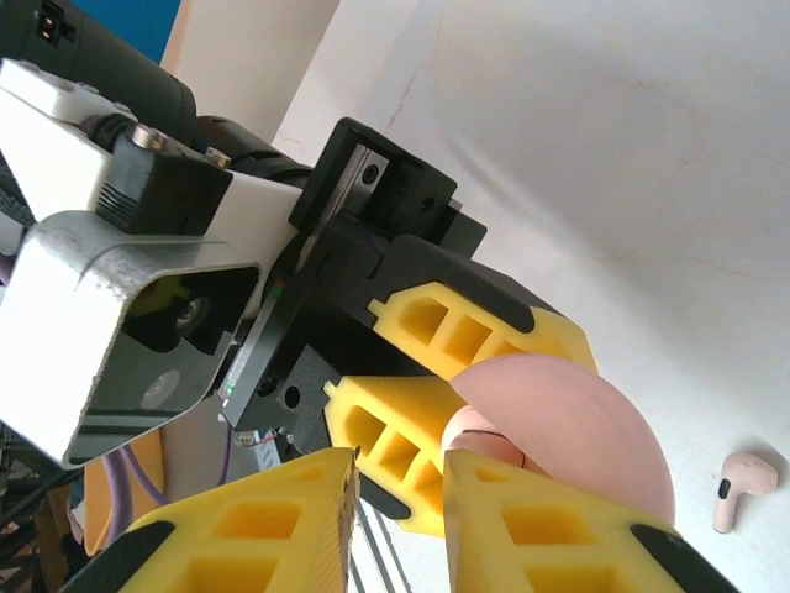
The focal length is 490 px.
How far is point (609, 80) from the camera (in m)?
0.256
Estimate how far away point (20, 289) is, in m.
0.079
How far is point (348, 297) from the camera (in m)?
0.126
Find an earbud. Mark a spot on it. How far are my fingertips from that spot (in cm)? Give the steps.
Where the fingertips would meet: pixel (399, 470), depth ≈ 9.4 cm
Earbud: pixel (747, 475), depth ≈ 18.0 cm
Forward = object depth - fingertip depth = 18.0 - 9.4 = 8.6 cm
Right of the fingertips ≈ 13.1 cm
Down from the fingertips ≈ 3.3 cm
Straight-line distance = sqrt(forward^2 + right^2 + down^2) = sqrt(8.6^2 + 13.1^2 + 3.3^2) = 16.0 cm
